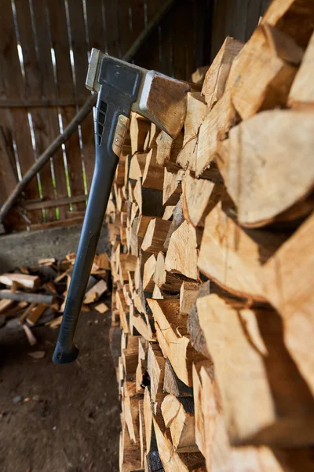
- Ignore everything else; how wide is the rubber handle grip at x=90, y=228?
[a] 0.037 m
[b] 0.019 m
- a
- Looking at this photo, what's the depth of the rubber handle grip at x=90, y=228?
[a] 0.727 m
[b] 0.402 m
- a
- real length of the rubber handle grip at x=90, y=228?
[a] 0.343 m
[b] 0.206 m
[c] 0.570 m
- c
